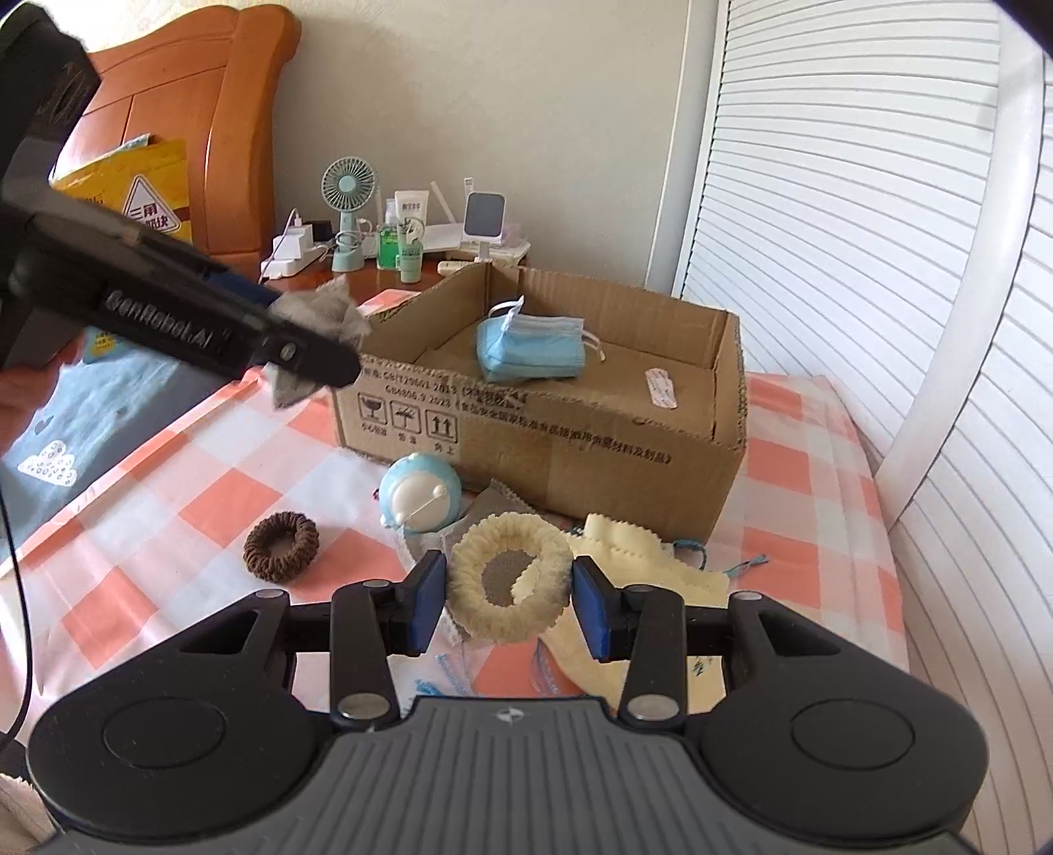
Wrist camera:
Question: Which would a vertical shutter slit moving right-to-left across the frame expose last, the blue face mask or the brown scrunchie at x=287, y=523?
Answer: the brown scrunchie

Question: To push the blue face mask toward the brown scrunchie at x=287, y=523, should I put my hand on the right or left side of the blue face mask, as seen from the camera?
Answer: right

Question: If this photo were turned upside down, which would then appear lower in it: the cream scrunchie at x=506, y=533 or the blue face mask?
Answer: the blue face mask

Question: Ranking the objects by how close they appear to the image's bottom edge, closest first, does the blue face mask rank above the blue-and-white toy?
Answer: no

